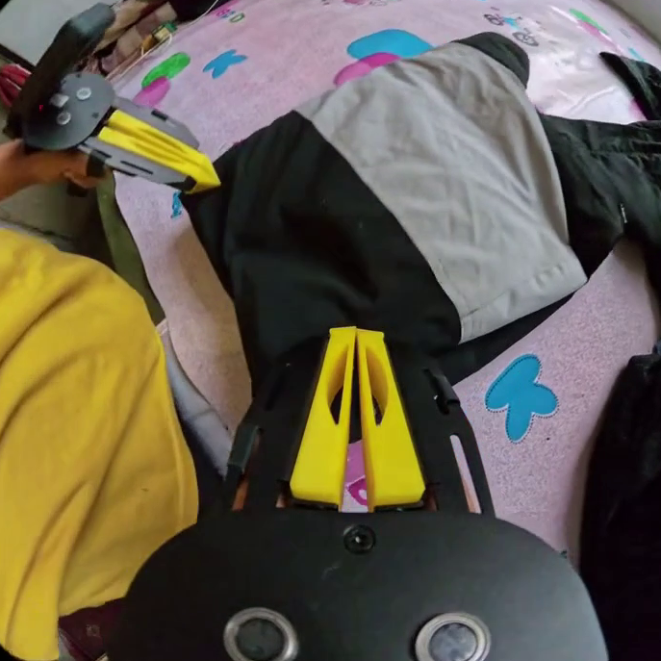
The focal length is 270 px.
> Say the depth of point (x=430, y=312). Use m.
Roughly 0.164 meters from the viewpoint.
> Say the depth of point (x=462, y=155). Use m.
Roughly 0.161 meters from the viewpoint.
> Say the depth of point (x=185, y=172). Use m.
Roughly 0.160 meters from the viewpoint.
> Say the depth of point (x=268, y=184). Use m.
Roughly 0.199 meters from the viewpoint.
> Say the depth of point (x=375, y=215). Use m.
Roughly 0.170 meters from the viewpoint.
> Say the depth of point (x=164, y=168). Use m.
Roughly 0.148 meters from the viewpoint.
